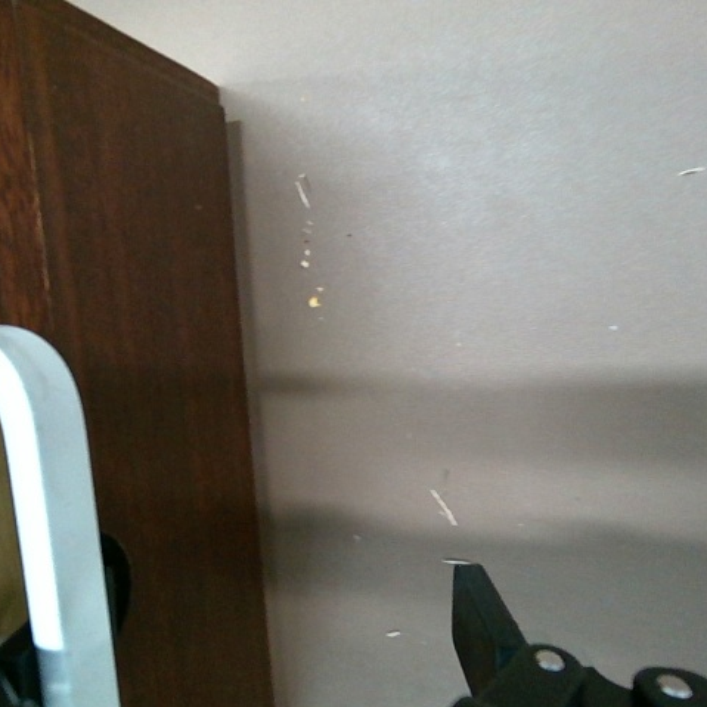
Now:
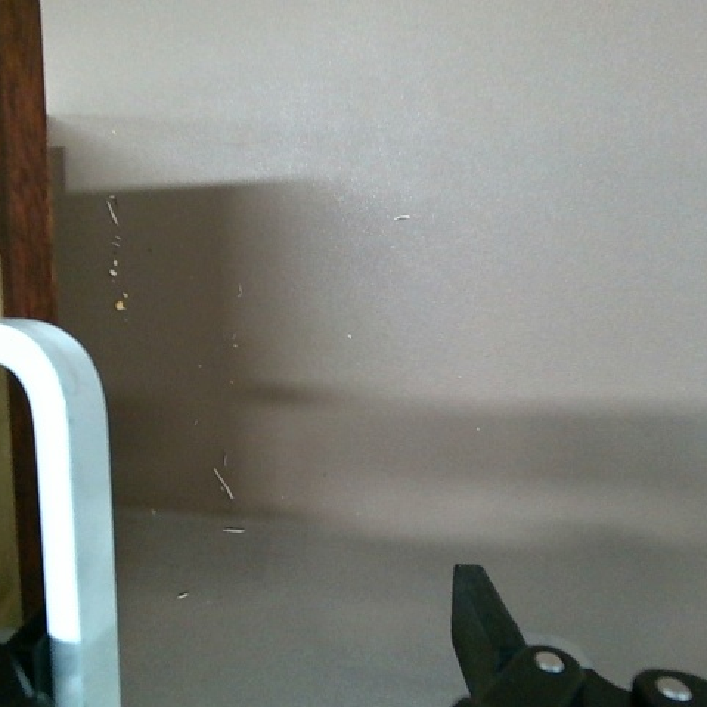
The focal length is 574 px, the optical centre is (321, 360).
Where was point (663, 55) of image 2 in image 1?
out of view
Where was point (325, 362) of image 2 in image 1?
[579, 360]
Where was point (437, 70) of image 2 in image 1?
out of view
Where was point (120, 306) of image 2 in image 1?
[314, 302]
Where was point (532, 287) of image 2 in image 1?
out of view
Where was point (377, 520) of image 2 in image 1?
[649, 555]
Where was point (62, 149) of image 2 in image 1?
[239, 124]
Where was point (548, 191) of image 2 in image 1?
out of view
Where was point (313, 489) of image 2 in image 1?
[561, 515]
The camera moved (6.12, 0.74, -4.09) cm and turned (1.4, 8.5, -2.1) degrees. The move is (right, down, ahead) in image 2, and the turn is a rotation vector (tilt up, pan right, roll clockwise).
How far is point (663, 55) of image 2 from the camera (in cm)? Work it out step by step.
In image 1: out of view, so can't triangulate
Estimated depth ≈ 21.7 cm
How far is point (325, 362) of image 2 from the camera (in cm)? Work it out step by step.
In image 1: (579, 360)
Lens distortion: small
Corrected for the turn = (579, 360) rotated by (-1.4, -8.5, 2.1) degrees = (482, 381)
Disparity in x = 482 − 325 = 157 px
Pixels from centre = 482 − 321 = 161 px
Depth = (focal length × move right − pixels from centre × move ahead) / disparity = (574 × 6.12 − 161 × (-4.09)) / 157 = (3512.88 − (-658.49)) / 157 = 4171.37 / 157 = 26.6 cm
